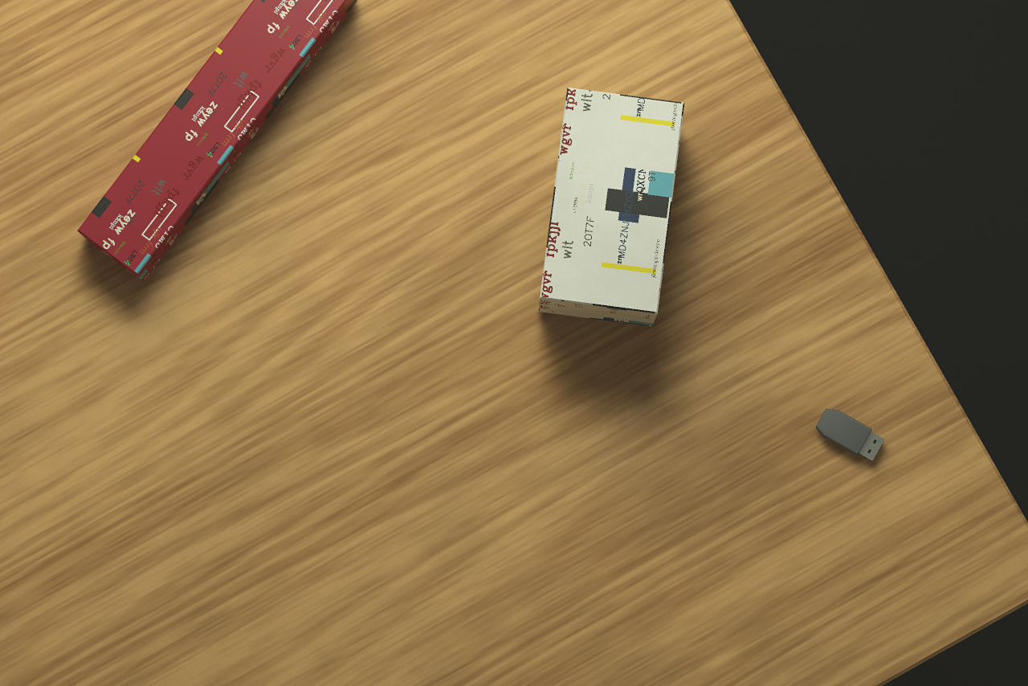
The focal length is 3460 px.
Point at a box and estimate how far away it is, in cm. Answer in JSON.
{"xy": [611, 206], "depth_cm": 187.0}
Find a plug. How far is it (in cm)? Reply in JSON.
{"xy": [849, 434], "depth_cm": 192.7}
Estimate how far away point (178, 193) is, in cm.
191.2
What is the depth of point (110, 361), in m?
1.938
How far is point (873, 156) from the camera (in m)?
2.870
